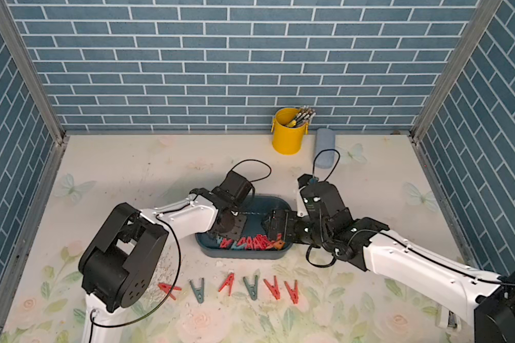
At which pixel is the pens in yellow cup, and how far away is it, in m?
(302, 118), 1.054 m
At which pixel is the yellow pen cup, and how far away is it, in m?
(288, 138), 1.148 m
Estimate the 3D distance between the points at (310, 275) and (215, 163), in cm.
42.7
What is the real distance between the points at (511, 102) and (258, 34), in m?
0.618
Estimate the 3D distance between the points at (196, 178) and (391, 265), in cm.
68.0
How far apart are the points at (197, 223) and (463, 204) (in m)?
0.812
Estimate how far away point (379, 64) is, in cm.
107.8
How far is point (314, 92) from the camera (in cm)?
114.8
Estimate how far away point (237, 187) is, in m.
0.803
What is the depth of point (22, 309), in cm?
87.1
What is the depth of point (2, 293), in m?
0.945
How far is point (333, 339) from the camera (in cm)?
83.7
